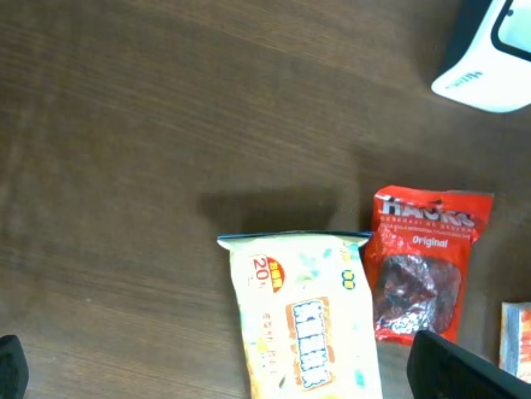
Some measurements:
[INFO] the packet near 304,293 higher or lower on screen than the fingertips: higher
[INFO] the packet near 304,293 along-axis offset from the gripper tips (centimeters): 20.9
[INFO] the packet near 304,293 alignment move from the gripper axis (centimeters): 7.4 right and 13.9 down
